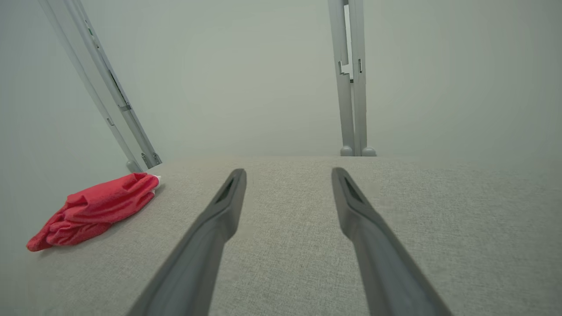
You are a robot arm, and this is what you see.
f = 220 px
pixel column 57, row 122 depth from viewpoint: 82 centimeters
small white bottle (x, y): not visible
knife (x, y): no knife visible
